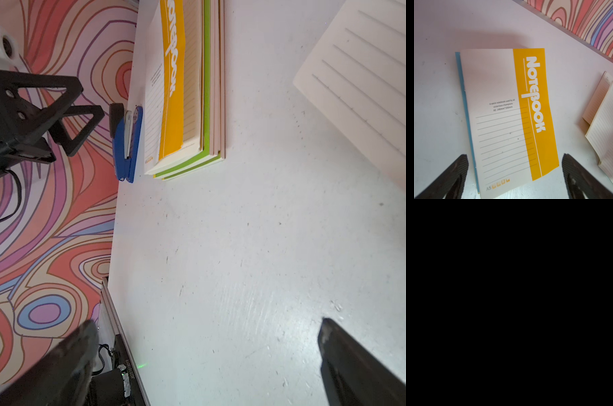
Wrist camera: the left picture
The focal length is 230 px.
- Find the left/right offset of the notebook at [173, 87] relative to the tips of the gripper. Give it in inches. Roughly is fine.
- It's 2 inches to the left.
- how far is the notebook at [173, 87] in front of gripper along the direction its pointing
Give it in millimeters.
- That'd be 245 millimeters.
